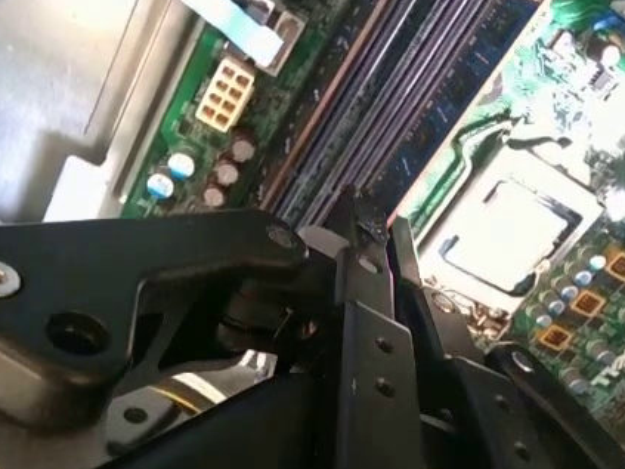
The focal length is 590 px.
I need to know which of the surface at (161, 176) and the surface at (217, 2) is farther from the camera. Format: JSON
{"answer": "surface at (161, 176)"}
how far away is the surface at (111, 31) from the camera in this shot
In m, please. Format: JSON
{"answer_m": 0.188}
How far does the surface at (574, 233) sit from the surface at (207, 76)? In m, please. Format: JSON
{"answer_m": 0.132}
